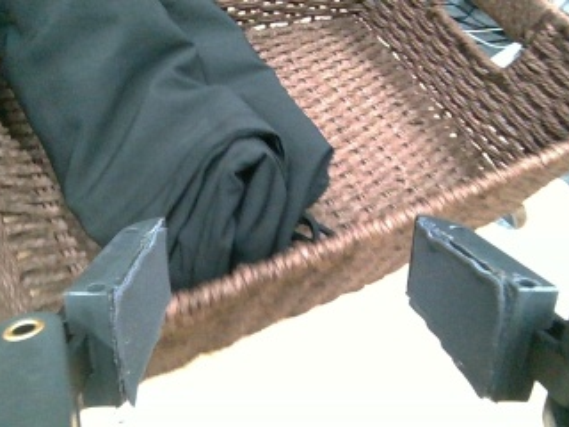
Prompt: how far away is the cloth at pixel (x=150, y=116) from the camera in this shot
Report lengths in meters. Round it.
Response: The depth is 0.21m.

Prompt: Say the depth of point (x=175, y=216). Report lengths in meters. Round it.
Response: 0.19m, roughly.

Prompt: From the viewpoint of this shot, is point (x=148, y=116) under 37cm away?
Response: Yes

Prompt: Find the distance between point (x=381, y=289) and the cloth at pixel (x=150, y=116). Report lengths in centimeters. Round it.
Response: Just about 20cm.

